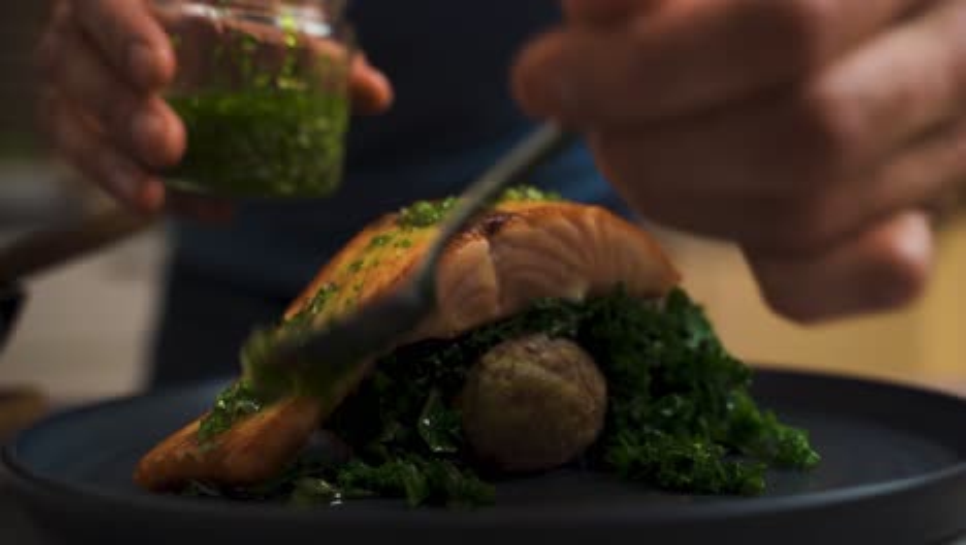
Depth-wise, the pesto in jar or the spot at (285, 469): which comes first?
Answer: the spot at (285, 469)
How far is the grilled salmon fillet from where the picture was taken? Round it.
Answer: 59 centimetres
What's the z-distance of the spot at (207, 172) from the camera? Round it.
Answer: 68 centimetres
